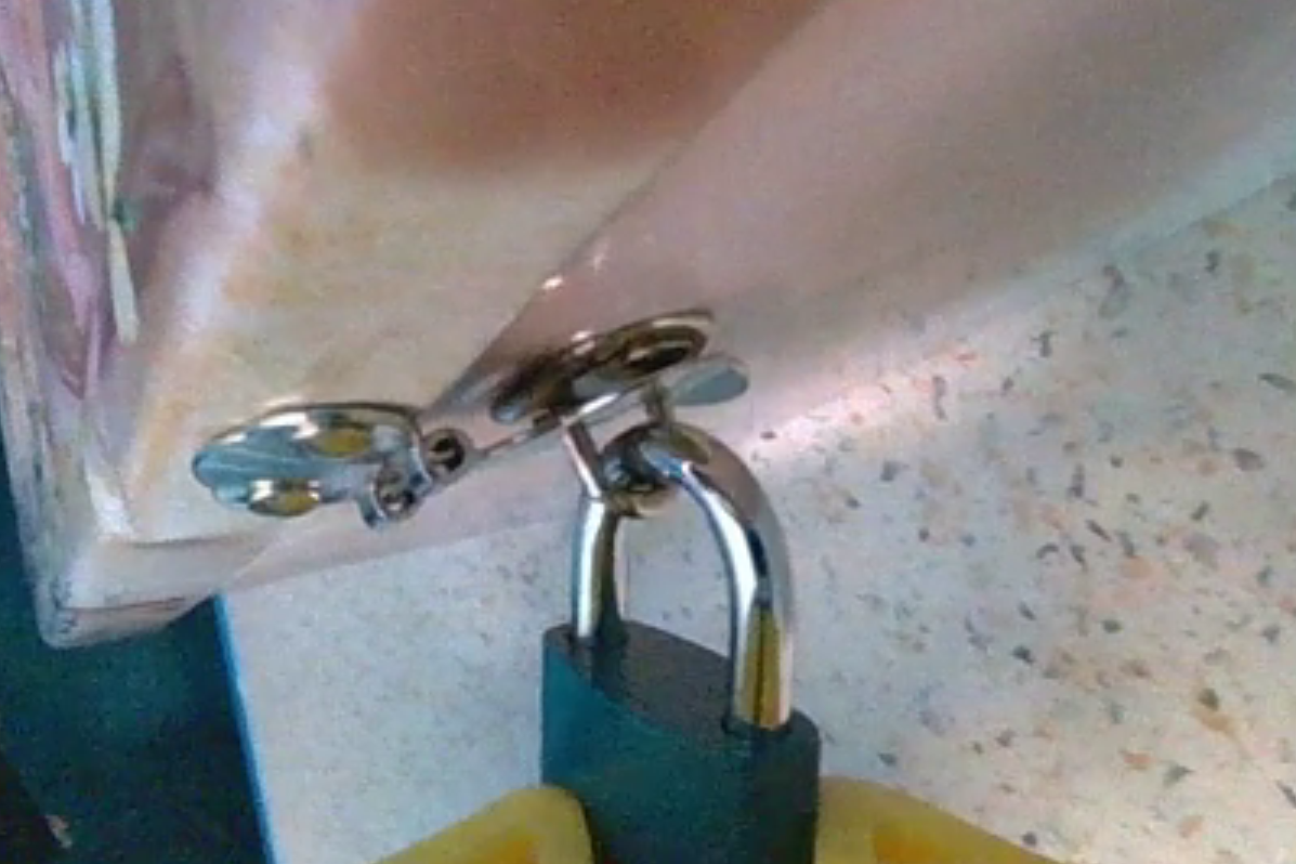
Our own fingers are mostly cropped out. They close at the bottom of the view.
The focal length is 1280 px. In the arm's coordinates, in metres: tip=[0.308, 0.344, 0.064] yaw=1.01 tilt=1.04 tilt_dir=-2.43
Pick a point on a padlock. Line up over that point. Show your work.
Padlock: at (683, 846)
Going straight down, the gripper lands at: (1179, 690)
Gap right in the picture ~ 0.009 m (as if seen from straight overhead; perspective puts the point's pixel left of the landing spot)
Gap up in the picture ~ 0.008 m (as if seen from straight overhead; perspective puts the point's pixel below the landing spot)
Picture right, in the arm's axes = (cos(yaw), sin(yaw)) = (cos(1.01), sin(1.01)) = (0.532, 0.847)
Picture up, in the arm's axes = (-sin(yaw), cos(yaw)) = (-0.847, 0.532)
Move = gap right * picture right + gap up * picture up = 0.009 * (0.532, 0.847) + 0.008 * (-0.847, 0.532) = (-0.002, 0.012) m
New position = tip + move = (0.308, 0.344) + (-0.002, 0.012) = (0.306, 0.356) m
Distance to move = sqrt((-0.002)**2 + 0.012**2) = 0.012 m
Lined up already (within 0.02 m)? 0.012 < 0.02, so yes
